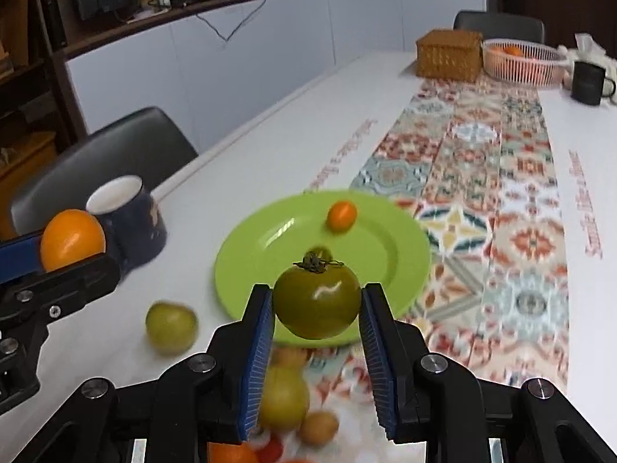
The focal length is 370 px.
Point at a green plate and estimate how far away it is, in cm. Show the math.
Position in the image: (385, 247)
Endpoints: (217, 255), (430, 253)
Apparent size = sqrt((430 - 217)^2 + (255 - 253)^2) = 213 px
Real size ≈ 22.0 cm
Distance = focal length * real size / apparent size = 370 * 22.0 / 213 = 38.2 cm
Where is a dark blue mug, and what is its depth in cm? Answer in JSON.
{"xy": [138, 209], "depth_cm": 38.1}
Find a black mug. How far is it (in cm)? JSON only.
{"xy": [588, 81], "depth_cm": 64.7}
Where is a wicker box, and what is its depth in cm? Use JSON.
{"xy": [447, 54], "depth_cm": 81.6}
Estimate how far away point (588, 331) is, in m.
0.25
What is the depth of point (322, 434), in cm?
21.1
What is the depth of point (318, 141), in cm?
62.6
